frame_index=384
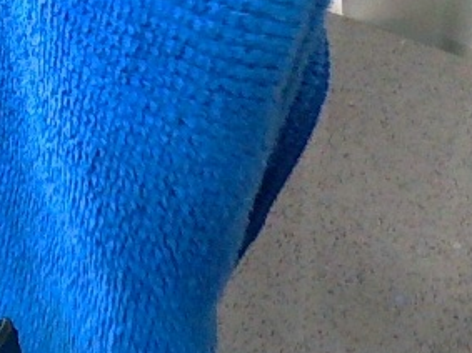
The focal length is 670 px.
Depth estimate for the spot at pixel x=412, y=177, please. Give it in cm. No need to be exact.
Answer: 44
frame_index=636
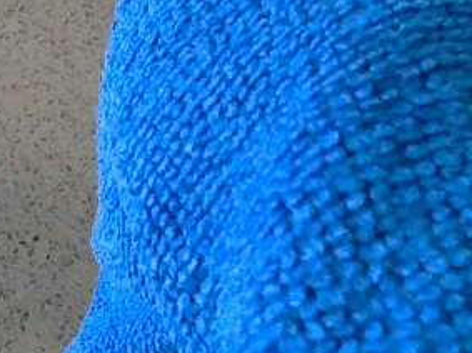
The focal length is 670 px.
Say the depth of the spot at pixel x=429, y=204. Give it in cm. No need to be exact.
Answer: 6
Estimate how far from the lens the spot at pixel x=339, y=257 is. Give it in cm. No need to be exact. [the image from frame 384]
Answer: 40
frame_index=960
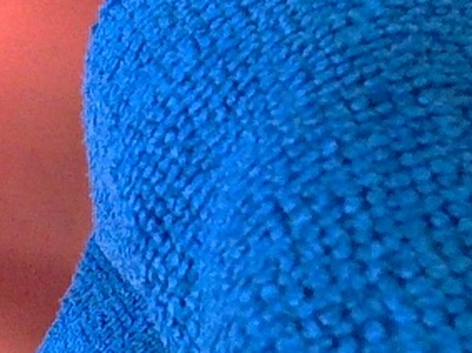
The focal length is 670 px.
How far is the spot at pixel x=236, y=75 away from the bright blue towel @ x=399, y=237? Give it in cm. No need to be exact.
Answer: 3
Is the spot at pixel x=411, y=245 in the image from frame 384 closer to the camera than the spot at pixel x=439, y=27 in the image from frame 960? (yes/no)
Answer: no
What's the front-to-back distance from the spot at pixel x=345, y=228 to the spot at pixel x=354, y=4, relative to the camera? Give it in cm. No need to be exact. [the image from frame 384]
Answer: 17
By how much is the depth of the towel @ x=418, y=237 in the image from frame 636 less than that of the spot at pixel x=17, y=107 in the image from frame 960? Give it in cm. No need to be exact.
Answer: 23
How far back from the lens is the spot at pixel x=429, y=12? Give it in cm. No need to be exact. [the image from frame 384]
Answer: 58
